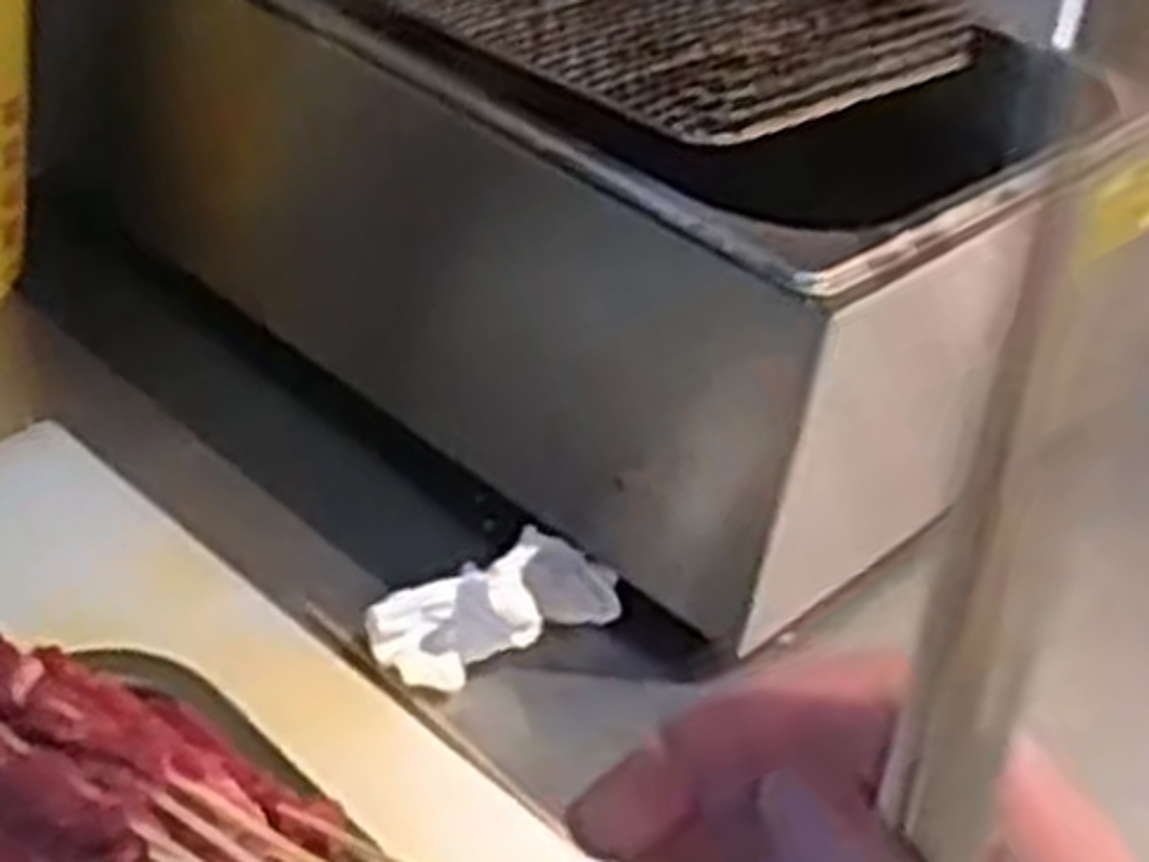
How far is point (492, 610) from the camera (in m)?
0.620
